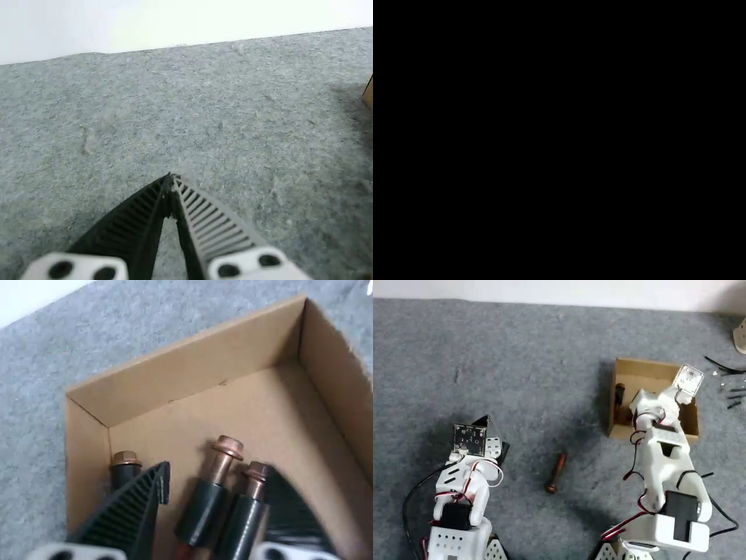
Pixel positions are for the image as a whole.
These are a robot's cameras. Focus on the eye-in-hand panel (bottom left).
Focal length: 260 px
[request] Which is at less depth: the cardboard box seen at (192, 368) or the point at (119, 501)? Use a full sentence.
[reply] Comparing the cardboard box seen at (192, 368) with the point at (119, 501), the nearer to the camera is the point at (119, 501).
[request] What's the spatial distance between the point at (162, 446) and the cardboard box seen at (192, 368) (m)? Reply in plain English.
[reply] Straight-line distance, the point at (162, 446) to the cardboard box seen at (192, 368): 0.055 meters.
[request] Which object has the greater depth, the point at (35, 385) or the point at (162, 446)? Use a full sentence.
[reply] Of the point at (35, 385) and the point at (162, 446), the one farther from the camera is the point at (35, 385).
[request] Which of the two, the point at (158, 488) or the point at (12, 347), is further from the camera? Use a full sentence.
[reply] Between the point at (158, 488) and the point at (12, 347), the more distant from the lens is the point at (12, 347).
